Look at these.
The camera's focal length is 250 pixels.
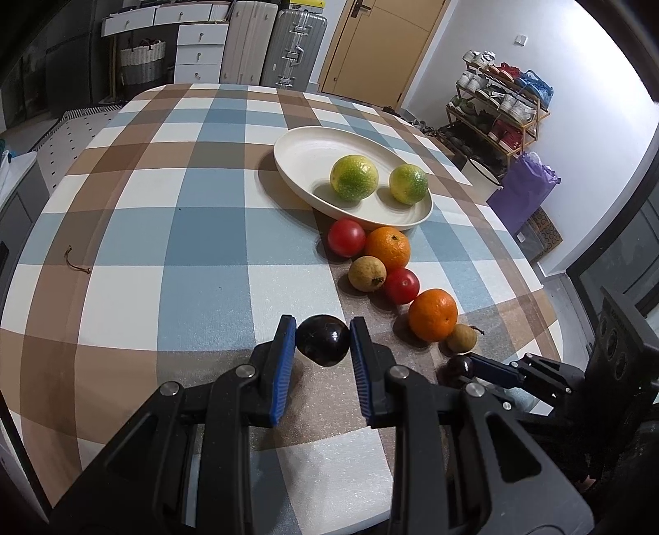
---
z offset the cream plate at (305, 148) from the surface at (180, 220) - 6 inches
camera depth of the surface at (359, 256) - 11 inches
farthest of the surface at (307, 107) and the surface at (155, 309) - The surface at (307, 107)
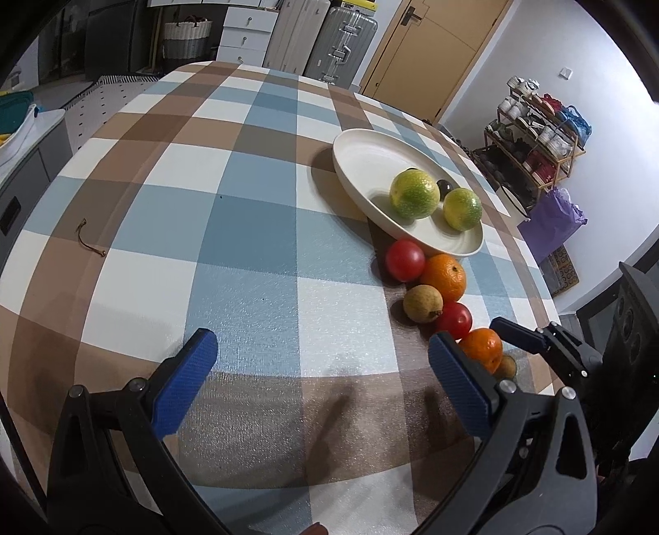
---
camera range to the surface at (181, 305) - 6 inches
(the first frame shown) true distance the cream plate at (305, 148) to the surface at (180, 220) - 9 inches
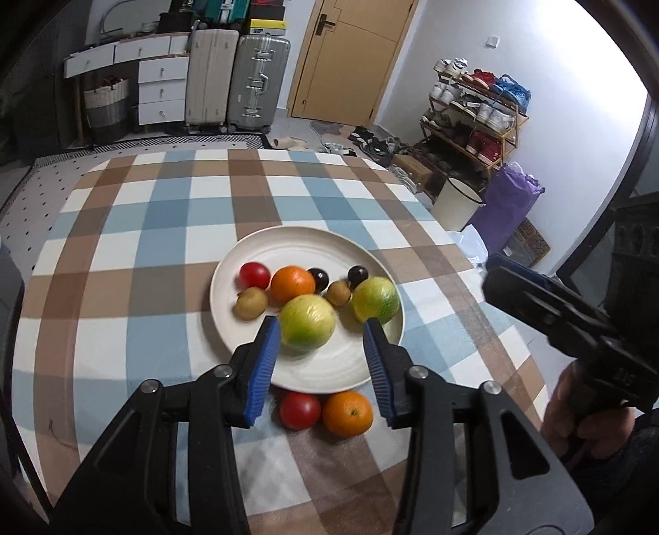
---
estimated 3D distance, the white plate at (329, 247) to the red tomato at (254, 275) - 6 inches
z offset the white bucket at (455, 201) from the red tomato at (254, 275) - 46 inches
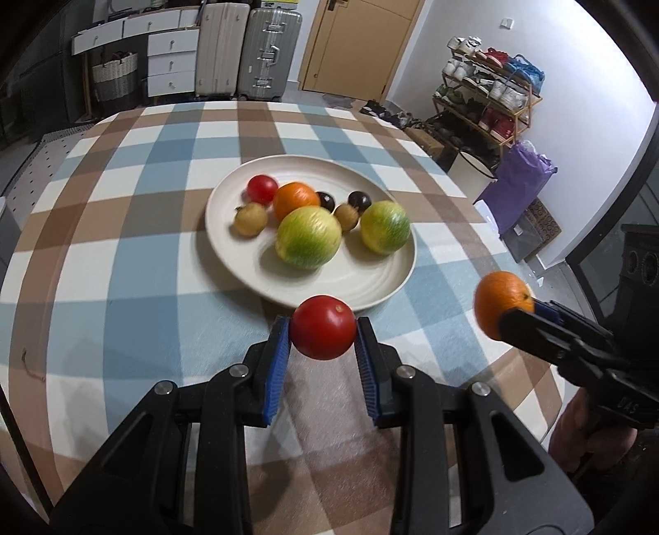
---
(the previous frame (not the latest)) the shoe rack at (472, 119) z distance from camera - 55 inches
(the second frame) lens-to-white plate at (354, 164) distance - 13 inches
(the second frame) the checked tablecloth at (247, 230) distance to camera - 8 inches
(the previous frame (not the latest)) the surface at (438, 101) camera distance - 63 inches
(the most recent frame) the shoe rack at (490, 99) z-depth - 48 inches
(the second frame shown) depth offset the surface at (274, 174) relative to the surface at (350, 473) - 6 inches
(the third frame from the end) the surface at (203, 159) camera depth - 10 inches
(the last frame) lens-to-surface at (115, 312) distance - 7 inches
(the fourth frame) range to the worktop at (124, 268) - 8 inches
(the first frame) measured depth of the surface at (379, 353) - 4 inches
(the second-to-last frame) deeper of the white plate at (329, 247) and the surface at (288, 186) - The surface at (288, 186)
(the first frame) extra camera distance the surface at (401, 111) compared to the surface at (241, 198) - 97 inches
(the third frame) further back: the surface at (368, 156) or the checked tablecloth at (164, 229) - The surface at (368, 156)
